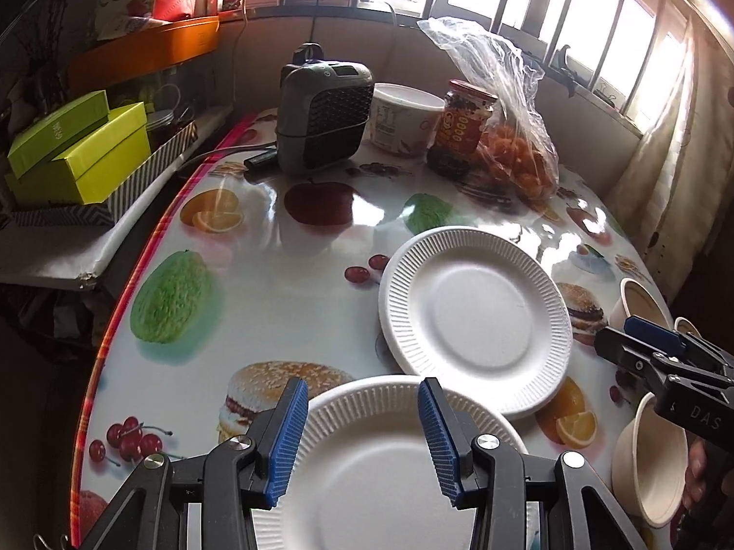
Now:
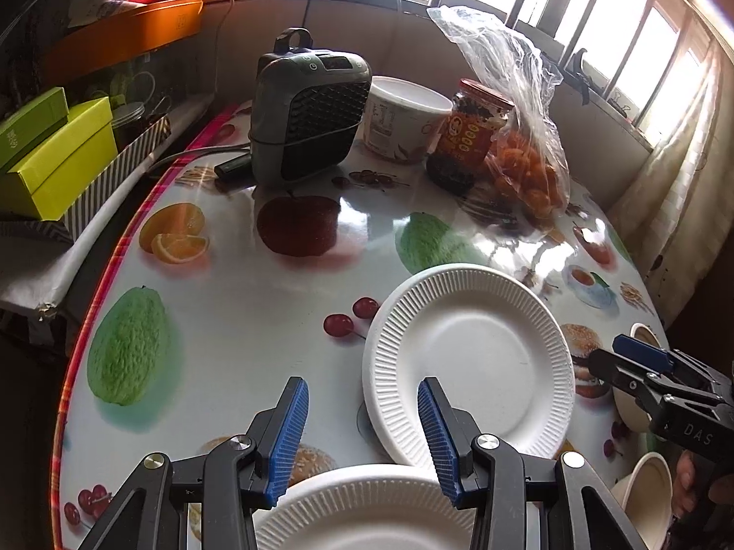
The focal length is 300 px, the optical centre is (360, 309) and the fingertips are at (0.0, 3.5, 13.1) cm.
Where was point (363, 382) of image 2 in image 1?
[380, 316]
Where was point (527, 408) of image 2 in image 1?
[527, 345]
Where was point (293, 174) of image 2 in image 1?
[313, 163]
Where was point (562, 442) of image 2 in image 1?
[563, 378]
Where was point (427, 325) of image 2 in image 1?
[432, 274]
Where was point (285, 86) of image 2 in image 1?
[305, 89]
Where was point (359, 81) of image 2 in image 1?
[364, 85]
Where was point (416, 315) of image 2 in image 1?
[420, 266]
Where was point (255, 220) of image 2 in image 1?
[282, 200]
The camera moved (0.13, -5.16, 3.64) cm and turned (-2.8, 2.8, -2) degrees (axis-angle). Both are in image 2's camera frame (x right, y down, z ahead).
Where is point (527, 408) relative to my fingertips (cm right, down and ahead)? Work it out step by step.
Match in image 1: (527, 345)
Lens distortion: too large to triangulate
Estimated depth ≈ 19.3 cm
Right of the camera ≈ 12.7 cm
Down from the camera ≈ 7.5 cm
From the fingertips = (right, down, depth) − fingertips = (12.7, 7.5, 19.3) − (0.0, 3.5, 13.1) = (12.7, 4.0, 6.2) cm
If I closed now, would that point be between the fingertips? no
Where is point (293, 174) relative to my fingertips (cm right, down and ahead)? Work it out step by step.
Match in image 1: (313, 163)
Lens distortion: too large to triangulate
Estimated depth ≈ 25.2 cm
Right of the camera ≈ -6.2 cm
Down from the camera ≈ -12.5 cm
From the fingertips = (right, down, depth) − fingertips = (-6.2, -12.5, 25.2) − (0.0, 3.5, 13.1) = (-6.2, -16.0, 12.1) cm
If I closed now, would that point be between the fingertips? no
